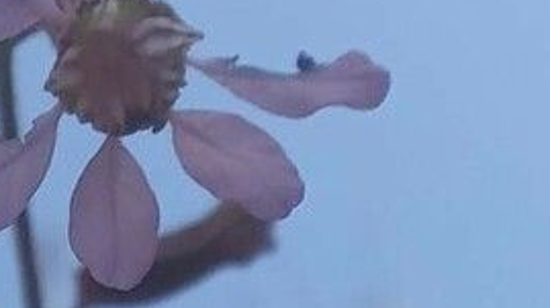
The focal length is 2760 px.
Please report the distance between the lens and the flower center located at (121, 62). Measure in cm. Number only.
13.6
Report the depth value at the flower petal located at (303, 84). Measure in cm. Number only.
13.4
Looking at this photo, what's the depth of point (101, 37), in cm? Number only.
13.7
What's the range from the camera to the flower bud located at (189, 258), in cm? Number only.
15.2
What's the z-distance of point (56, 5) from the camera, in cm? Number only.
13.7
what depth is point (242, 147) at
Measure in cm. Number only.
13.4
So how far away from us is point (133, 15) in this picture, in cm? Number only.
13.9
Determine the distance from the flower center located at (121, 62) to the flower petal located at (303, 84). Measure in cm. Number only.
0.9
